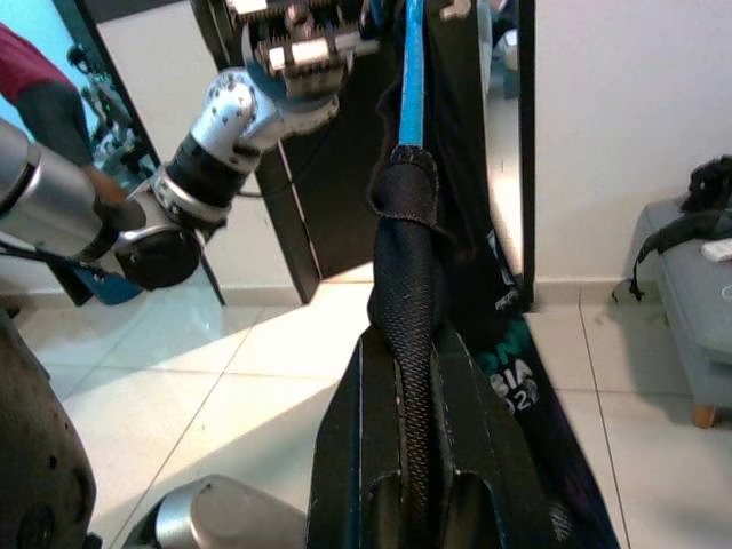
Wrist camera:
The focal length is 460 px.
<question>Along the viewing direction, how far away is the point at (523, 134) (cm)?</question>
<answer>106.1 cm or so.</answer>
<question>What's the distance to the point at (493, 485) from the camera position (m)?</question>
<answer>The depth is 0.062 m.</answer>
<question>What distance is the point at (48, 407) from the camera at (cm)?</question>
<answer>Looks like 25.2 cm.</answer>
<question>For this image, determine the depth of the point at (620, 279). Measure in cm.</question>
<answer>That's 118.0 cm.</answer>
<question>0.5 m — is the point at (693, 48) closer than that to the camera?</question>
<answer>no</answer>
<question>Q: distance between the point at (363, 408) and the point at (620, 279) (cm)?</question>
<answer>Estimated: 129.6 cm.</answer>
